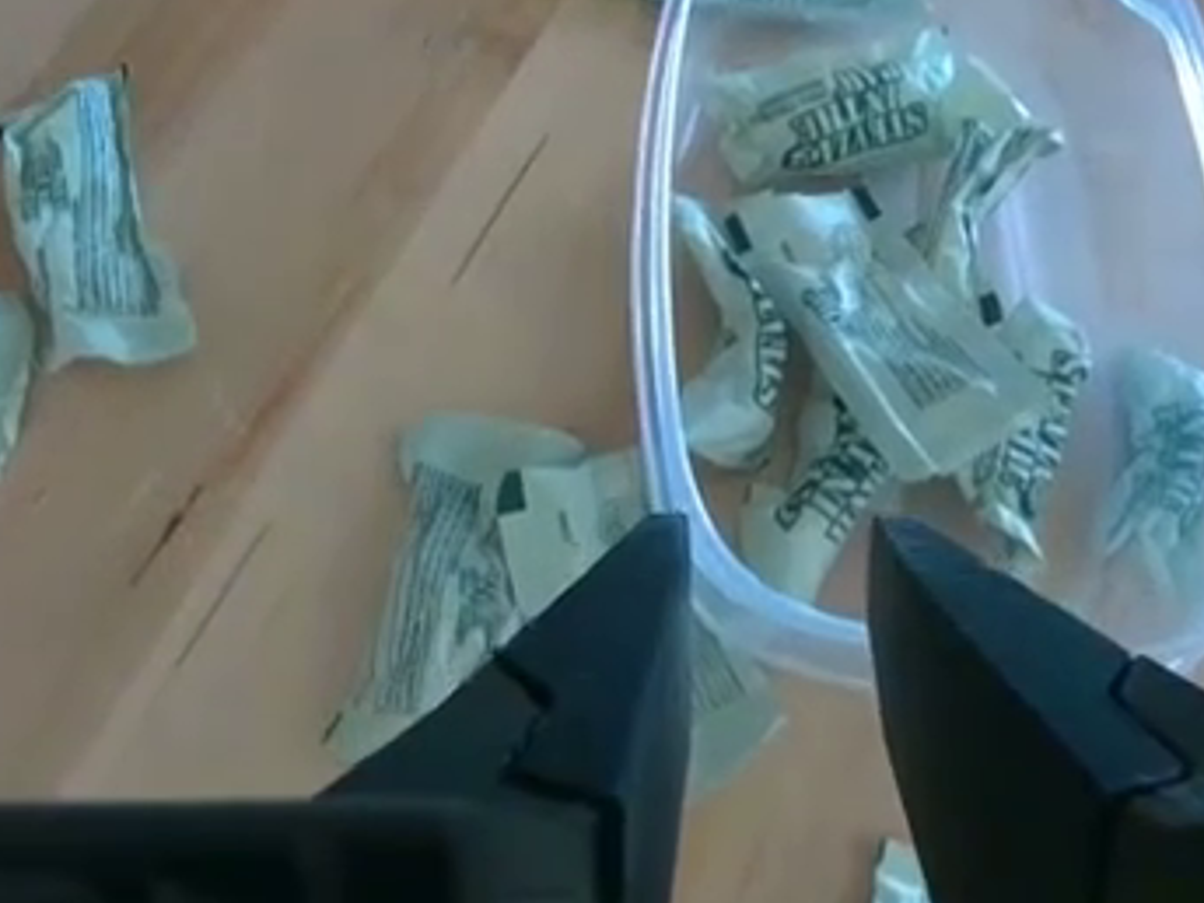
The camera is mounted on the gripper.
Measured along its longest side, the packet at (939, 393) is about 6.1 centimeters.
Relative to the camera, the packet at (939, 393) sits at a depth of 19.0 centimeters.
